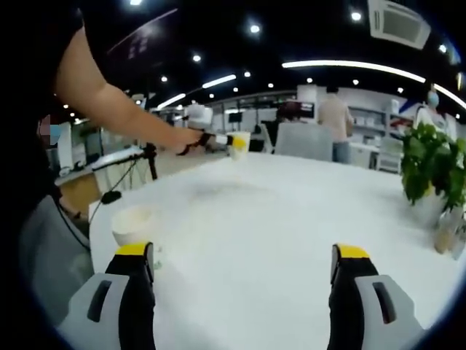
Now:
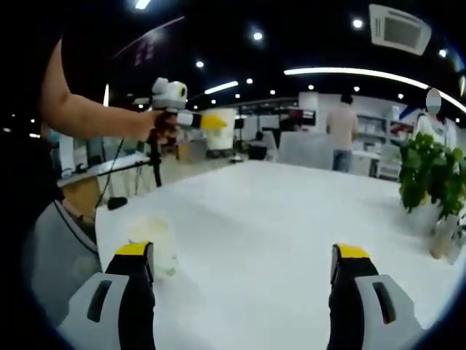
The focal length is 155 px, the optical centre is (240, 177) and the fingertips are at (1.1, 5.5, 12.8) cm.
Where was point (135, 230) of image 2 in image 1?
[127, 224]
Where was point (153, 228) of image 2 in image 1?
[144, 220]
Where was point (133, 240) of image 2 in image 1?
[119, 233]
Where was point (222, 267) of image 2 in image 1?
[215, 260]
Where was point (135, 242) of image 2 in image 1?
[126, 236]
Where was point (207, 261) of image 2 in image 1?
[198, 253]
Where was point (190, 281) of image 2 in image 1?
[179, 275]
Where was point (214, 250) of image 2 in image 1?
[207, 242]
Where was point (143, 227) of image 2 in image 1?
[136, 220]
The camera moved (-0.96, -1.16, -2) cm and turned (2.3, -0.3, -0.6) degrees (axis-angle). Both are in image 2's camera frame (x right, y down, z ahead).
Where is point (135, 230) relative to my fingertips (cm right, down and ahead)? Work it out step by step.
In image 1: (127, 224)
Lens distortion: too large to triangulate
Estimated depth ~ 18.7 cm
Right of the camera ~ -16.2 cm
Down from the camera ~ 8.2 cm
From the fingertips = (right, down, depth) - fingertips = (-16.2, 8.2, 18.7) - (1.1, 5.5, 12.8) = (-17.3, 2.7, 5.9) cm
Is that point where the fingertips would close? no
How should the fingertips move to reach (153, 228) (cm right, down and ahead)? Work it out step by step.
In image 1: (144, 220)
Lens distortion: too large to triangulate
Estimated depth ~ 20.3 cm
Right of the camera ~ -13.5 cm
Down from the camera ~ 8.0 cm
From the fingertips = (right, down, depth) - fingertips = (-13.5, 8.0, 20.3) - (1.1, 5.5, 12.8) = (-14.6, 2.5, 7.5) cm
Is that point where the fingertips would close? no
